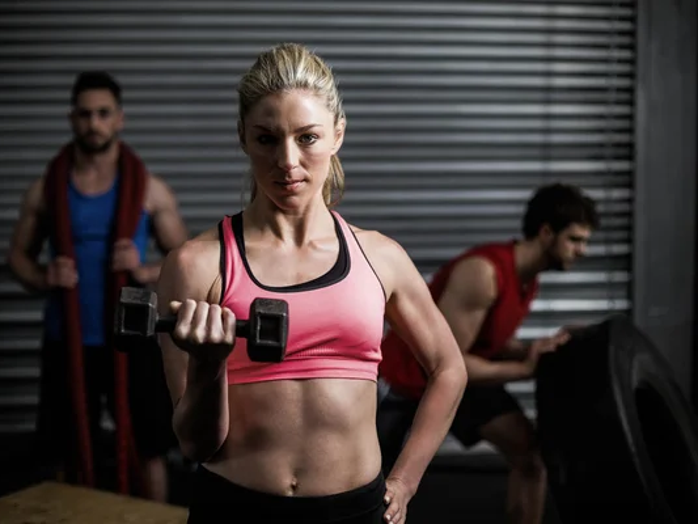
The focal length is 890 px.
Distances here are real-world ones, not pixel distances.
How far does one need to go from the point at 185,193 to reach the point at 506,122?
1.46 meters

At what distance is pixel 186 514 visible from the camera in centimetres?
224

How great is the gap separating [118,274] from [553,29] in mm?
2201

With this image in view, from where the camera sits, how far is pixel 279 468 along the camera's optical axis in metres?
1.49

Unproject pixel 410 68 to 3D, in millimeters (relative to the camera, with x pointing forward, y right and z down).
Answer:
(3925, 270, -849)

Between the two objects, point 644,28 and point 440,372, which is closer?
point 440,372

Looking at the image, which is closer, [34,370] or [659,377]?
[659,377]

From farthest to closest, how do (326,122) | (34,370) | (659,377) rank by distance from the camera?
(34,370) → (659,377) → (326,122)

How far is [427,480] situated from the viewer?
3762mm

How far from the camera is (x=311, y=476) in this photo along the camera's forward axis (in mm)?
1509

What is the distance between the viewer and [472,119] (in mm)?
3975

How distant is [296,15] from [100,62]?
0.88 meters

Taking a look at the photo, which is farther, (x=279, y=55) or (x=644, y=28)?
(x=644, y=28)

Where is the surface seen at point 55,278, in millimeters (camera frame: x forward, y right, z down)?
(2983, -984, 55)

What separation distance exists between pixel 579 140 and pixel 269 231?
2.73m

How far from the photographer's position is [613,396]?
2.40m

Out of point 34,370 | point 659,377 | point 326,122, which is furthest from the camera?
point 34,370

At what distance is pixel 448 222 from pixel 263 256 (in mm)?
2542

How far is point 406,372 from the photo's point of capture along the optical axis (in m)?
2.79

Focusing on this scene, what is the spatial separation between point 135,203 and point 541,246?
1376mm

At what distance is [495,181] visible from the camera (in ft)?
13.1

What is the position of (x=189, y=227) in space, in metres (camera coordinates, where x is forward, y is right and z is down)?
(3.94, -0.71, -0.15)

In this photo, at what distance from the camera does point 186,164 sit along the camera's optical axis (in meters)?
3.93
